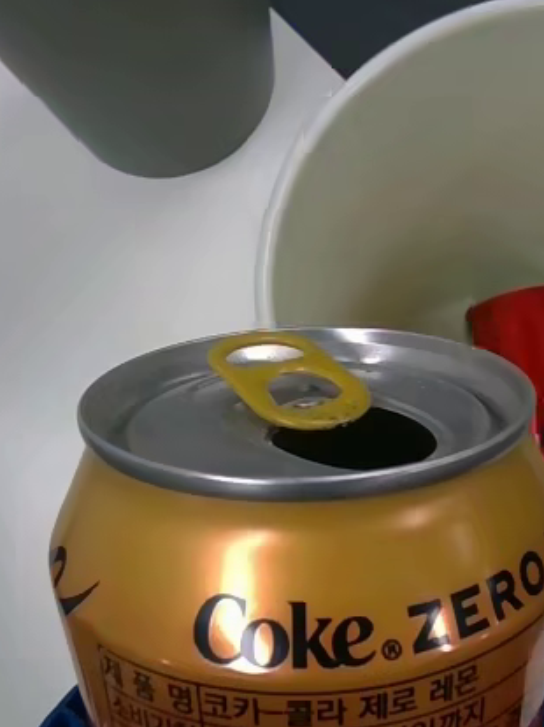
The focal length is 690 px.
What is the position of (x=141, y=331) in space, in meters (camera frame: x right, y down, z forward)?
(-0.091, -0.022, 0.498)

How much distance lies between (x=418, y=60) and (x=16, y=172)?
0.385m

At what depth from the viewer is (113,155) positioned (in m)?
0.509

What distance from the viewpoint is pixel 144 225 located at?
1.708 ft

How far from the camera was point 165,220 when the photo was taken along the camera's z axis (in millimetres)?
518

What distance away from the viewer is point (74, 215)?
0.535 meters

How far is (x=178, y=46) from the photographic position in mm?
393

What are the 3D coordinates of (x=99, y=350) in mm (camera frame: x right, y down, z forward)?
(-121, -8, 500)

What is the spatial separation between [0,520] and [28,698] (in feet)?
0.389

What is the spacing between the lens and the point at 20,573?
46.1cm

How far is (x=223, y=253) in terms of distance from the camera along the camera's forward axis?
0.501 m

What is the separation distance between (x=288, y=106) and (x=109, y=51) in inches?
6.70

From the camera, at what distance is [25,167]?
1.824 feet

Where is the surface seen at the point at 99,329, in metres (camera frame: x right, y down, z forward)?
(-0.122, -0.023, 0.505)

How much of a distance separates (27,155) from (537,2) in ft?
1.360

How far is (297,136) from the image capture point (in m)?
0.512

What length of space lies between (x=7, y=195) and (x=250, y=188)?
18.9 cm
